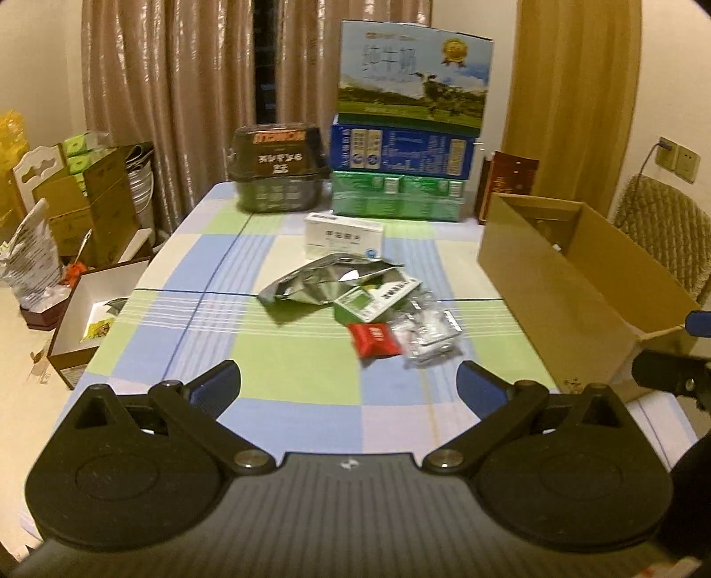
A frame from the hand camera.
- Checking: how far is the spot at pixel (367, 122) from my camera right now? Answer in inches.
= 20.9
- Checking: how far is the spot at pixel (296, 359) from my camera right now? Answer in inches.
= 14.3
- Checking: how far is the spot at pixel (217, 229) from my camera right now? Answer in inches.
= 22.7
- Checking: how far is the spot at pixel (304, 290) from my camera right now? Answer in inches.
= 15.8
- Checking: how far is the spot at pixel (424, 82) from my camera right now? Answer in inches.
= 19.1
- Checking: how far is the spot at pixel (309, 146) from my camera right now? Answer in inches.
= 22.2
